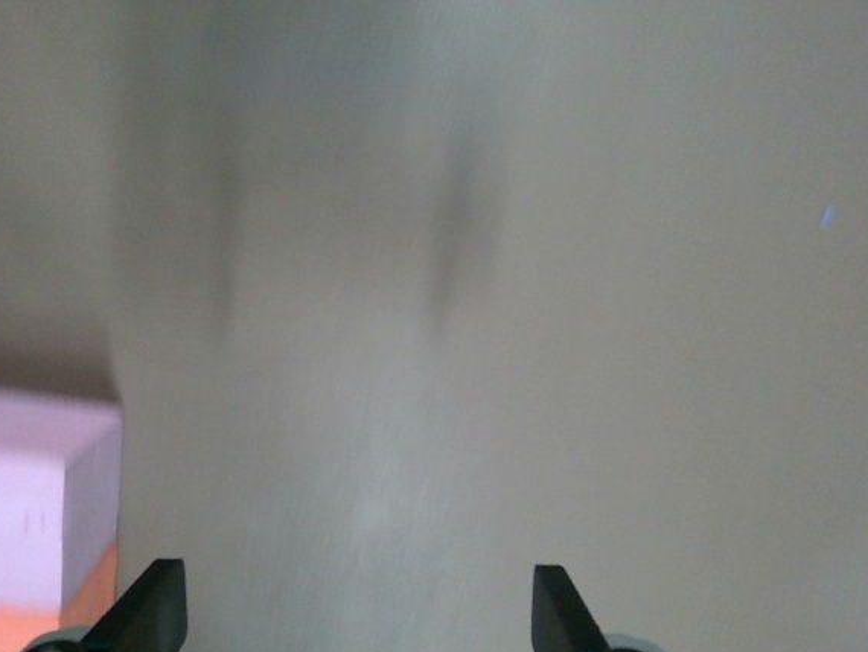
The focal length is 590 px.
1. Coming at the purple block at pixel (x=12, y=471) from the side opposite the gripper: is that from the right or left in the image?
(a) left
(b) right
(a)
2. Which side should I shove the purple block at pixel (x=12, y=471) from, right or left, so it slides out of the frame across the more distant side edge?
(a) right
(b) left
(b)
